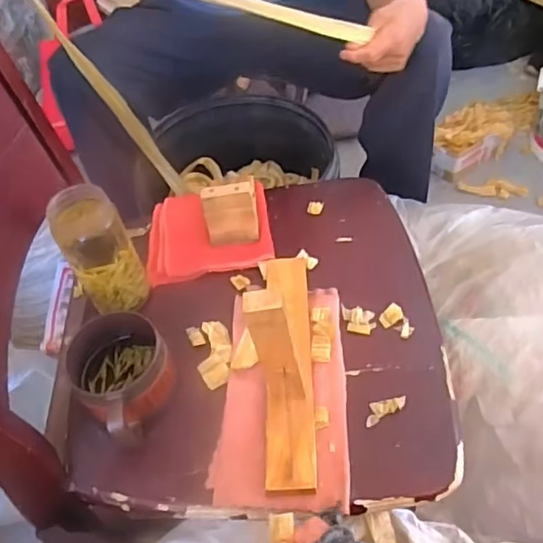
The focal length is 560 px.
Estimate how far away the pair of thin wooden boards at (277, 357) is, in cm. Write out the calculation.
Edges: (272, 259), (286, 491)
Physical size: about 21.8 cm
Size in pixels = sqrt((286 - 272)^2 + (491 - 259)^2) = 232 px
Depth = focal length * physical size / size in pixels = 560 * 21.8 / 232 = 52.6 cm
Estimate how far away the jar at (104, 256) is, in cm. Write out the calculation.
Edges: (66, 187), (128, 310)
Physical size: about 15.2 cm
Size in pixels = sqrt((128 - 66)^2 + (310 - 187)^2) = 138 px
Depth = focal length * physical size / size in pixels = 560 * 15.2 / 138 = 61.7 cm
